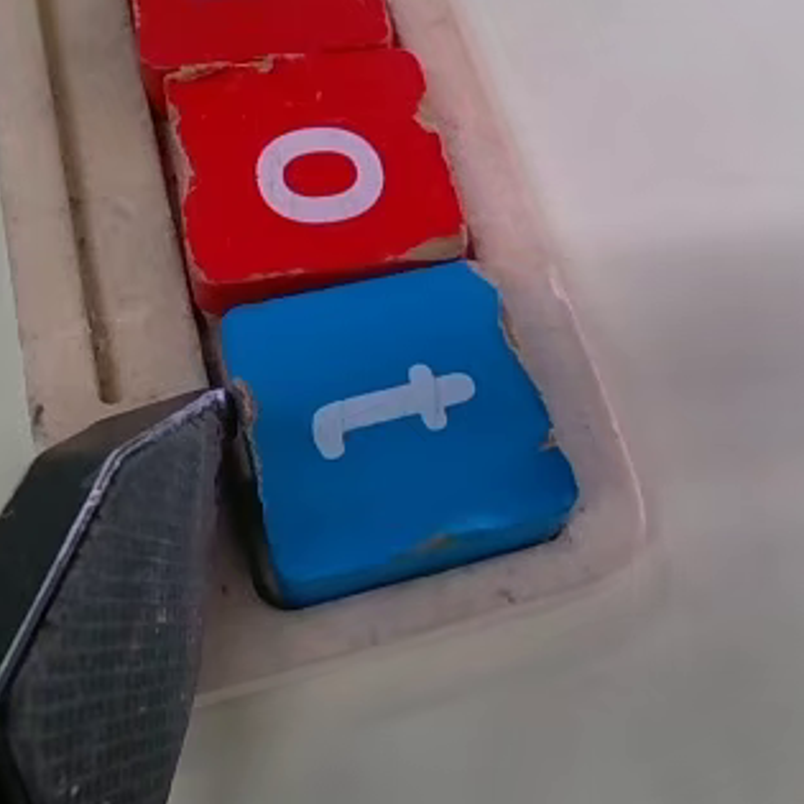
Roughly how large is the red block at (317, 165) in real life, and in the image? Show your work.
True span: about 2.9 cm
Edge pixels: (188, 194), (437, 139)
Apparent span = sqrt((437 - 188)^2 + (194 - 139)^2) = 255 px
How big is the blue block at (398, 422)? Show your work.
True span: about 3.2 cm
Edge pixels: (370, 282), (430, 572)
Apparent span = sqrt((430 - 370)^2 + (572 - 282)^2) = 296 px
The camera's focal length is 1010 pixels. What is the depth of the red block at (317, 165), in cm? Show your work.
Distance from the camera = focal length * true span / apparent span = 1010 * 2.9 / 255 = 11.5 cm
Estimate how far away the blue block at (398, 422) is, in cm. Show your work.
Distance from the camera = focal length * true span / apparent span = 1010 * 3.2 / 296 = 10.9 cm
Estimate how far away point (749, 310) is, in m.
0.125
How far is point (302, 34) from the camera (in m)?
0.125
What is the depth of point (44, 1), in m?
0.132
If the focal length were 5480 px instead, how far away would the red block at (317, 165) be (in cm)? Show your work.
Distance from the camera = focal length * true span / apparent span = 5480 * 2.9 / 255 = 62.3 cm
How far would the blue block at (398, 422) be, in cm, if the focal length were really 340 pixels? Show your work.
Distance from the camera = focal length * true span / apparent span = 340 * 3.2 / 296 = 3.7 cm
